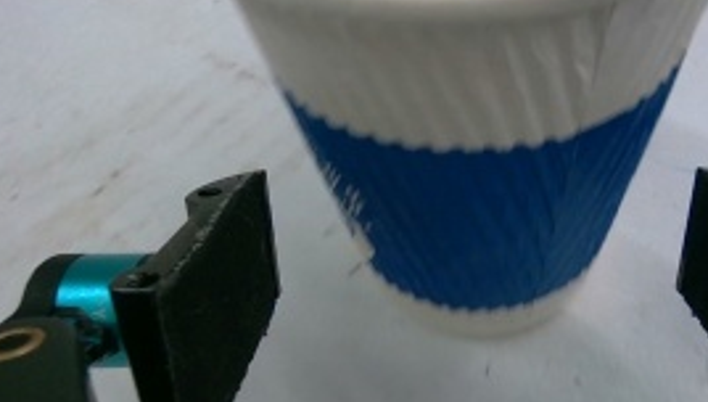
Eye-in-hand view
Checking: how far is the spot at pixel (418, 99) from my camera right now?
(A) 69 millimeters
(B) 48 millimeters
A
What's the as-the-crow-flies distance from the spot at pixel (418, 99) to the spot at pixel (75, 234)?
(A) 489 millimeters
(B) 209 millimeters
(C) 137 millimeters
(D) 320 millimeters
C
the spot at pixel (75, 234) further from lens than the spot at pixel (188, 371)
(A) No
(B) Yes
B
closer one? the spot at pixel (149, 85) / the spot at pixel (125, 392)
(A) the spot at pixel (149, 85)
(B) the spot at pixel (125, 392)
B
